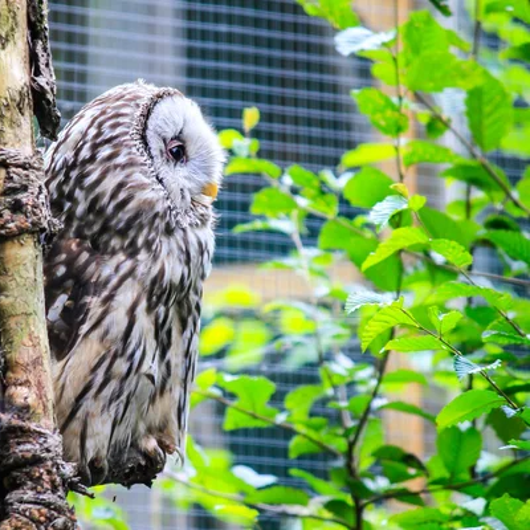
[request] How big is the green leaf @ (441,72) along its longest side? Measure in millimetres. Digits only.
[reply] 77
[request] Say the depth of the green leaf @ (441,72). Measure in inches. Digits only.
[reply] 54.3
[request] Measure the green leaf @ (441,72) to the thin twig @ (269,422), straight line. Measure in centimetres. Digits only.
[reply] 40.8
